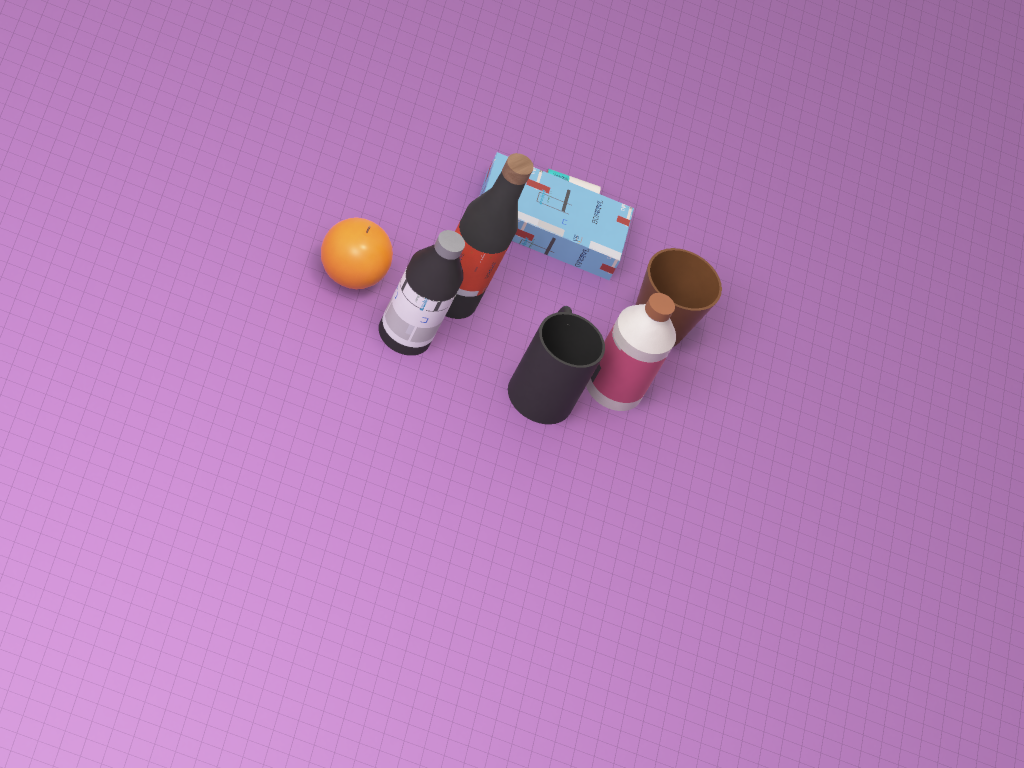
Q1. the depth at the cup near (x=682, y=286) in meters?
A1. 4.16 meters.

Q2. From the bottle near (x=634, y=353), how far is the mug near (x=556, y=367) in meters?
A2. 0.10 meters.

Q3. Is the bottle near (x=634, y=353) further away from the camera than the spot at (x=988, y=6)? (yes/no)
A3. No.

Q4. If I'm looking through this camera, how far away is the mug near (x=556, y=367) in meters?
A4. 3.95 meters.

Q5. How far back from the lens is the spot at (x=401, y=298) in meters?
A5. 3.96 meters.

